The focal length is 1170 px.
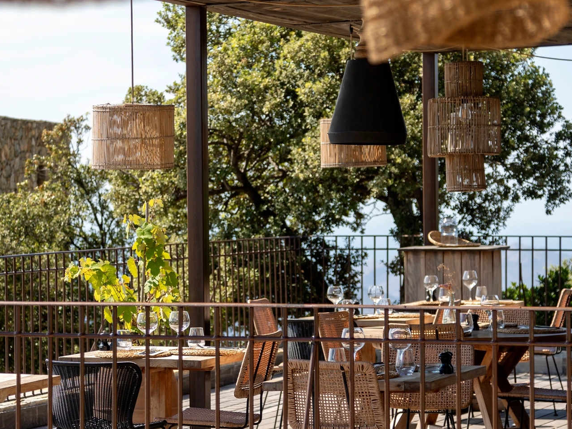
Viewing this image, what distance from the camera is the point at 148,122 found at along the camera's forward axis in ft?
27.0

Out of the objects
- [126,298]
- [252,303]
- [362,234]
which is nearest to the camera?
[252,303]

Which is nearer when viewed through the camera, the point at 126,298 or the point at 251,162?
the point at 126,298

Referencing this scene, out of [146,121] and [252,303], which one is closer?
[252,303]

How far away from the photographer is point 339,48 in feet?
54.5

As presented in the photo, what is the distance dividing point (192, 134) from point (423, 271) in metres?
3.50

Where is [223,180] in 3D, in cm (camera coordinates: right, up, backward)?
(-92, 51, -1753)

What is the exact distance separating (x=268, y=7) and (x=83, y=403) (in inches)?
181

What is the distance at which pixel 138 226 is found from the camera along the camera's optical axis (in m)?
8.20

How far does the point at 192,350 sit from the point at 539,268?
2464 cm

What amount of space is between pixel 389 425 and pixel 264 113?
39.2 feet

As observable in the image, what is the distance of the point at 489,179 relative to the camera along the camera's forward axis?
1771 centimetres

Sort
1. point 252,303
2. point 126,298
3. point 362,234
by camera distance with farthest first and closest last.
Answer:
1. point 362,234
2. point 126,298
3. point 252,303

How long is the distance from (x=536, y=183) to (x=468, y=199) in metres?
1.08

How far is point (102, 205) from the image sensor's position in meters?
18.7

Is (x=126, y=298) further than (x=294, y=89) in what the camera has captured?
No

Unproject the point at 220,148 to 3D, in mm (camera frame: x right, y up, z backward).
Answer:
(-964, 982, -17433)

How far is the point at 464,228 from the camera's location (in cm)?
1827

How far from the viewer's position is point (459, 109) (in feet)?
32.3

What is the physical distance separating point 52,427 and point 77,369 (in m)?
0.57

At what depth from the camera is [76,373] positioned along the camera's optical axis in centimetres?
634

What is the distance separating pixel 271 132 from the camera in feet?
55.8

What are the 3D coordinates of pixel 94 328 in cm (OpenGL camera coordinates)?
(-175, -104, -1095)
